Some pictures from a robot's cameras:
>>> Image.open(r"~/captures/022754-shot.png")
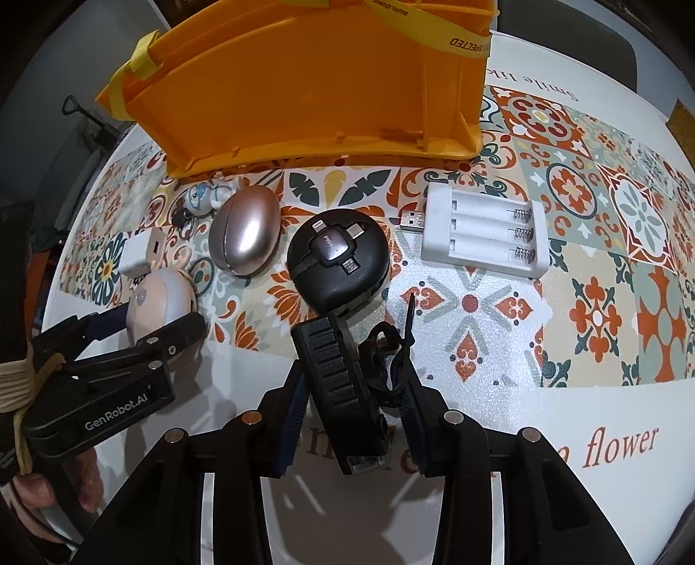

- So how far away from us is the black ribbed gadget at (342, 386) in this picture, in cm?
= 9.6
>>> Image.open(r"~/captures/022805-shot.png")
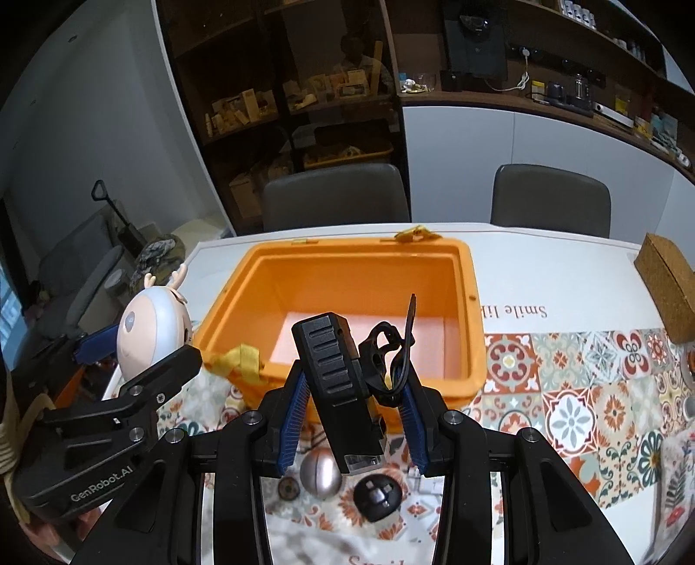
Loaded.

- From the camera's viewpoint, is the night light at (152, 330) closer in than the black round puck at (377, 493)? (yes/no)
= Yes.
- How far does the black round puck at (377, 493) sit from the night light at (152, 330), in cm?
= 26.1
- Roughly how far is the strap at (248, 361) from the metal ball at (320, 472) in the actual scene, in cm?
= 15.3
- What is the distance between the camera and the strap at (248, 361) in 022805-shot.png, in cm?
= 22.5
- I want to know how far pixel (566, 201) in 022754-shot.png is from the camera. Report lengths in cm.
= 14.0
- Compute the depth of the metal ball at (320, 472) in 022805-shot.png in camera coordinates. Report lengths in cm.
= 25.5
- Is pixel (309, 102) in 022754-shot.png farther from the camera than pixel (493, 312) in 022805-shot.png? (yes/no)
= No.
